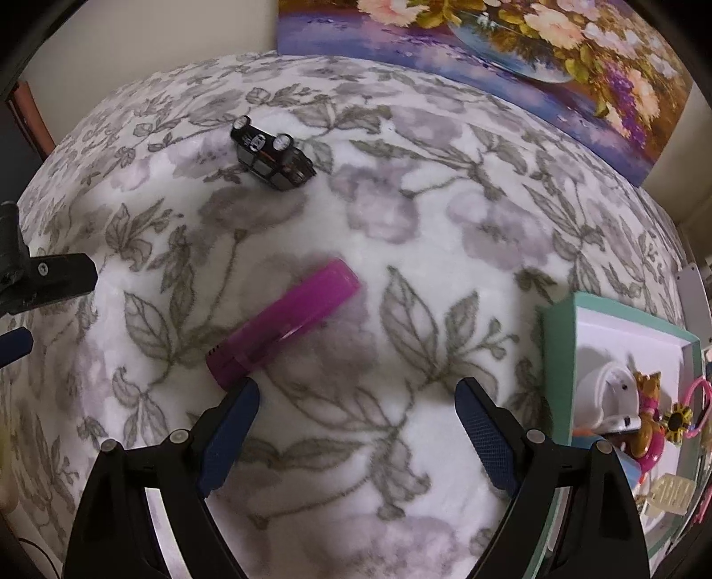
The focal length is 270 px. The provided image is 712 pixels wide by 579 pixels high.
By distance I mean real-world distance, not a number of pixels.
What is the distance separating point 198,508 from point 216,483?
0.023 meters

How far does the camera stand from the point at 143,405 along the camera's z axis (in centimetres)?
10.5

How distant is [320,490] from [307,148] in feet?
0.662

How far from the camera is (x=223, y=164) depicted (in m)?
0.163

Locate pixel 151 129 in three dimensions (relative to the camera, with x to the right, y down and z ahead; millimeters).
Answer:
(-222, -193, 188)

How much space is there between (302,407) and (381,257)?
0.275 feet

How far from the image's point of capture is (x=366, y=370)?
120 millimetres

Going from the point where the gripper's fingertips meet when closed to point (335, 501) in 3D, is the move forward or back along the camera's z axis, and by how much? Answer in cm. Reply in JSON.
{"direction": "back", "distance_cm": 3.1}

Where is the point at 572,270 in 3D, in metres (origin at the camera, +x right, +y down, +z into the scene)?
(0.154, -0.025, 0.146)

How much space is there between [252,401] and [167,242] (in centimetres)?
11.4

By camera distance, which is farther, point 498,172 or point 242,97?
point 242,97

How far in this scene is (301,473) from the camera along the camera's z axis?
0.335 ft

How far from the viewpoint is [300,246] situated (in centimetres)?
14.0

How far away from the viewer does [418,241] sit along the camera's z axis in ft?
0.476

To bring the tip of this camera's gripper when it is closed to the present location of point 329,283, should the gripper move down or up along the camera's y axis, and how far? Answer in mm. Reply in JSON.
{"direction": "up", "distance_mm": 47}

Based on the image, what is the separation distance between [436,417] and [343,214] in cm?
11.7

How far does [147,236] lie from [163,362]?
88 millimetres

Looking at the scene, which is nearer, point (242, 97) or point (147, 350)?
point (147, 350)

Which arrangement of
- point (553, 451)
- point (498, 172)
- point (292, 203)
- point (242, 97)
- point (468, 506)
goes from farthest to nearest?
point (242, 97) > point (498, 172) > point (292, 203) > point (468, 506) > point (553, 451)

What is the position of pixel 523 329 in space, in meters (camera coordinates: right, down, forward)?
(0.094, 0.013, 0.131)

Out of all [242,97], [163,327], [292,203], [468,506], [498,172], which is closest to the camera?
[468,506]

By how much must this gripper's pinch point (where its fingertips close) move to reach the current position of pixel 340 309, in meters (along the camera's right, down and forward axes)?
(-0.008, -0.035, 0.000)

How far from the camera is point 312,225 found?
0.477 ft

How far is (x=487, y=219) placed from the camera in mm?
152

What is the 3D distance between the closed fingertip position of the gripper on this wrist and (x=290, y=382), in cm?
3.2

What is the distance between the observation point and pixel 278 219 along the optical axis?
14.6 cm

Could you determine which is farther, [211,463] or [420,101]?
[420,101]
